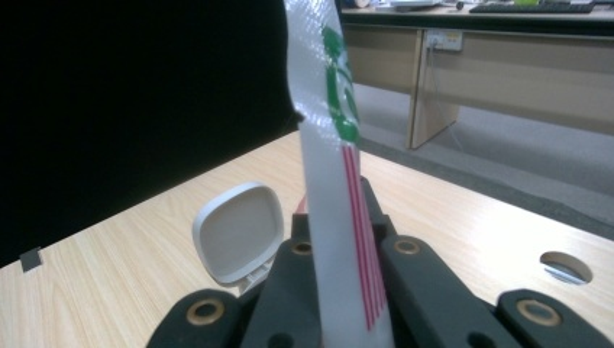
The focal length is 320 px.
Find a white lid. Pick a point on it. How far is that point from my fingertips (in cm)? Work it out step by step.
Where the fingertips would meet: at (331, 198), depth ≈ 11.2 cm
White lid: at (238, 228), depth ≈ 24.6 cm
Forward = object depth − fingertip depth = 24.6 − 11.2 = 13.4 cm
Right of the fingertips ≈ -6.2 cm
Down from the fingertips ≈ 3.3 cm
Straight-line distance = √(forward² + right² + down²) = √(13.4² + (-6.2)² + 3.3²) = 15.1 cm
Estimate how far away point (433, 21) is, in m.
1.431
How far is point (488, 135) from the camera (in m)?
1.994
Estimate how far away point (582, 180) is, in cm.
154.6
